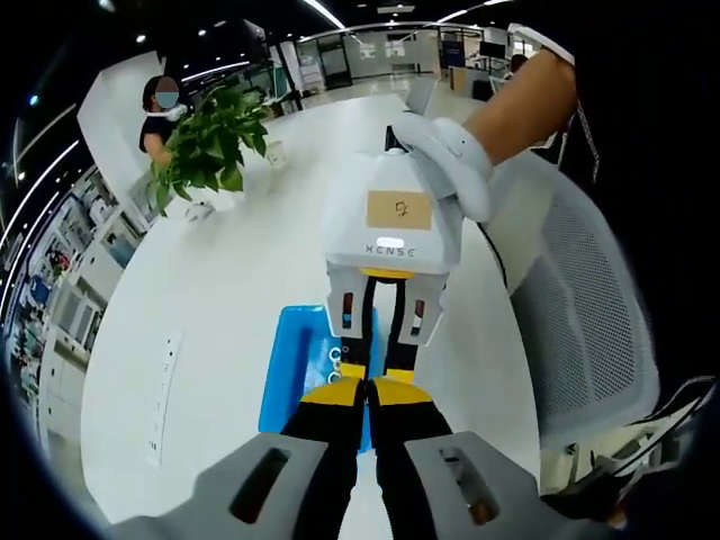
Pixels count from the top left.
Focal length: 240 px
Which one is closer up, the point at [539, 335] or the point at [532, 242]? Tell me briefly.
The point at [539, 335], I think.
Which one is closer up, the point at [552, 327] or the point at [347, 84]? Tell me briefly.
The point at [552, 327], I think.
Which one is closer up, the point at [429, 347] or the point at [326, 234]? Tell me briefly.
The point at [326, 234], I think.
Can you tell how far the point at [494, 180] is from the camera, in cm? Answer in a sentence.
It's about 37 cm away.
